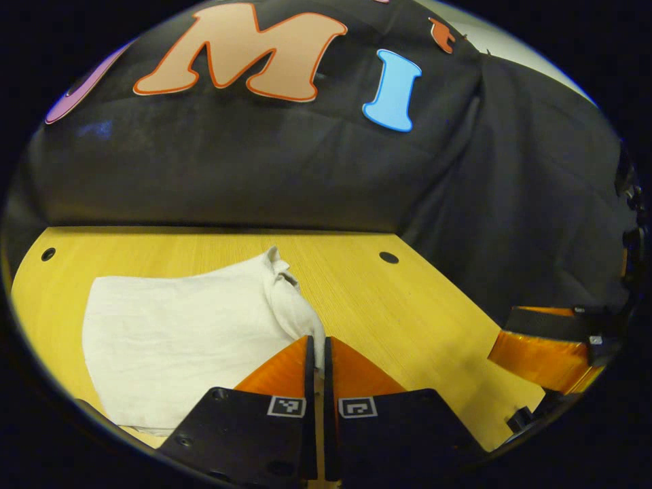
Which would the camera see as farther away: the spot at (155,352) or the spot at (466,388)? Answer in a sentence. That would be the spot at (466,388).
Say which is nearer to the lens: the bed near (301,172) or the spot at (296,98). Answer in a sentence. There isn't a bed in this view.
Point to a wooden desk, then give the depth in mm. (420,320), 369mm
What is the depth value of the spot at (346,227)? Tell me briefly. About 561mm.
